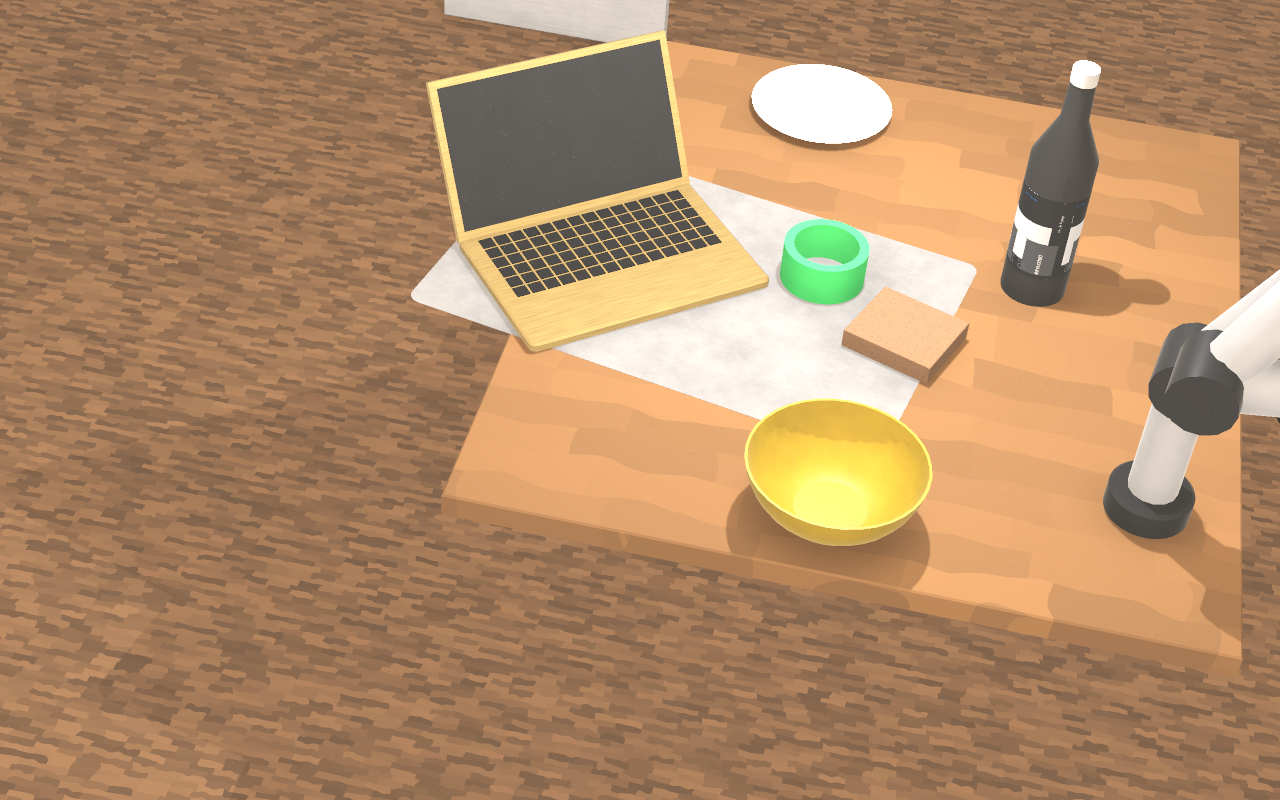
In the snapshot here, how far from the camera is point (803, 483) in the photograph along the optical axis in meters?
2.068

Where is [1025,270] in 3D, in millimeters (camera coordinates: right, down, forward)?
(442, -148, 2289)

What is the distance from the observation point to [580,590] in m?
2.811

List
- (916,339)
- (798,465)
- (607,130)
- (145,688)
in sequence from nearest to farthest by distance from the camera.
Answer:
1. (798,465)
2. (916,339)
3. (607,130)
4. (145,688)

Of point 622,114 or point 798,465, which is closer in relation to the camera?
point 798,465

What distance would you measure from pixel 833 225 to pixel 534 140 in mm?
363

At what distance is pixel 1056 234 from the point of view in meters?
2.245

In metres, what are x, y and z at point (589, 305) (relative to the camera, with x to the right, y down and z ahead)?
(-0.057, -0.106, 2.248)

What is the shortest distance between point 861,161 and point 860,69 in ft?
4.580

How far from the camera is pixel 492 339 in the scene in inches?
125.94

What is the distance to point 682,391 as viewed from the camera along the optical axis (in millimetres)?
2168

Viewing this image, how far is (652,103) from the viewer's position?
2.391 m

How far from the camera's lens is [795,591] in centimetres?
283.5

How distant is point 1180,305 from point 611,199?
681 mm

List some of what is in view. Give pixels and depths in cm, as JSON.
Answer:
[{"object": "bottle", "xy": [1054, 198], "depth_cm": 221.4}, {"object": "box", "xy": [905, 334], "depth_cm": 222.6}]

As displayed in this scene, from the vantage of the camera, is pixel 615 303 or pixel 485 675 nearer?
pixel 615 303

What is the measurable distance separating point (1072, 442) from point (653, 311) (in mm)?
483

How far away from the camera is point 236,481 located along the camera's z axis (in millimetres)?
2928
